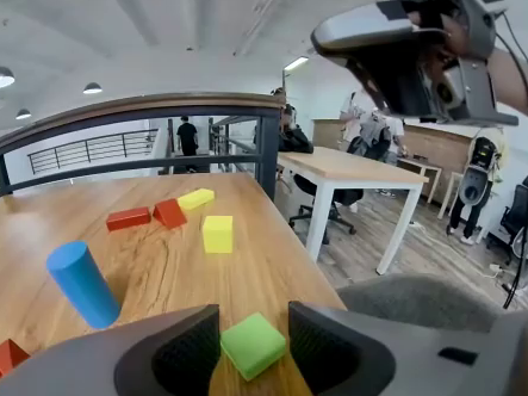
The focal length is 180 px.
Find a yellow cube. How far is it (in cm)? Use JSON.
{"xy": [216, 234], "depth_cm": 17.9}
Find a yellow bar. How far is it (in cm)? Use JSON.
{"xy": [193, 198], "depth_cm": 29.0}
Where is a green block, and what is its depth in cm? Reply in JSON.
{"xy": [252, 344], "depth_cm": 9.2}
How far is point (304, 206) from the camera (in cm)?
206.3
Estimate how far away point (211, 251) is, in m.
0.188
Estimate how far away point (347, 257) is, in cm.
138.2
